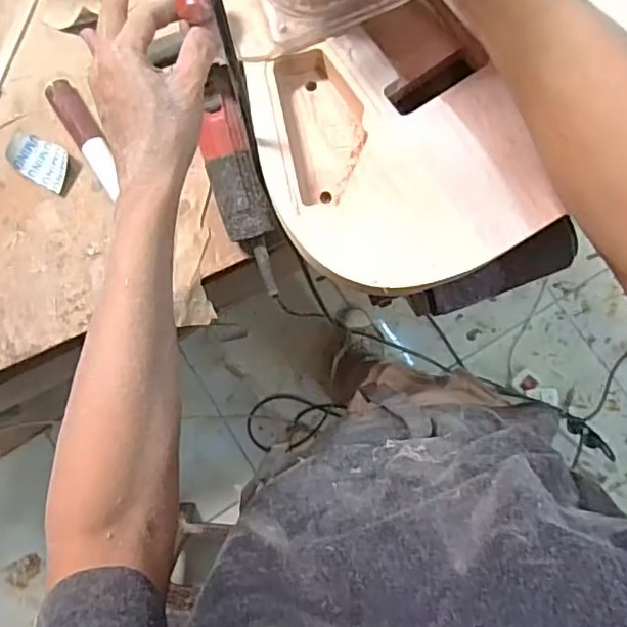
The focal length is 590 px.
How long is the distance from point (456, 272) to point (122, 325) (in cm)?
22.3

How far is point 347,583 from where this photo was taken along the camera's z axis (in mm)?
347

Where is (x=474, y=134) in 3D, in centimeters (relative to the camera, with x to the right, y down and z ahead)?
(10.6, -12.4, 41.9)

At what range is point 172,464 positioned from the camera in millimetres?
386

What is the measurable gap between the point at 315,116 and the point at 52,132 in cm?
47.8

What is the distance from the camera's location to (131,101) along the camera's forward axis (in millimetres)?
370

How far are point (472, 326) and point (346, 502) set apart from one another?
108.2 centimetres

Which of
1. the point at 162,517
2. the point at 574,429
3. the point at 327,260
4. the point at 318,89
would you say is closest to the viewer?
the point at 162,517

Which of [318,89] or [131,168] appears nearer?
[131,168]

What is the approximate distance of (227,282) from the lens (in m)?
1.433

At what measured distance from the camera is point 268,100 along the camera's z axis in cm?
42.6

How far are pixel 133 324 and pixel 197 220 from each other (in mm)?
393

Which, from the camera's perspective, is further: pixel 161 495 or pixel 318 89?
pixel 318 89

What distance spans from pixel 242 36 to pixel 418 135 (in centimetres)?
14.9

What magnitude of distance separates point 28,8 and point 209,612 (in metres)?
0.823

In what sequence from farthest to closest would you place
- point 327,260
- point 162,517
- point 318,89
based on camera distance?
point 318,89 → point 327,260 → point 162,517

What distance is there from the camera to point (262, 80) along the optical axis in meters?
0.427

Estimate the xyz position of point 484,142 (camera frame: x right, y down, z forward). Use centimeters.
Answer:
(11.3, -11.8, 41.8)

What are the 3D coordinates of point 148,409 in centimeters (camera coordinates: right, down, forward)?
(-10.8, 6.1, 37.0)

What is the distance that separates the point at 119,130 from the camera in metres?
0.379

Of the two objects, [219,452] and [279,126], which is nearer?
[279,126]

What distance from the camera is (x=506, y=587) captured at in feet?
0.871

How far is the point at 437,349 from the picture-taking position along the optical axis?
1.455 m
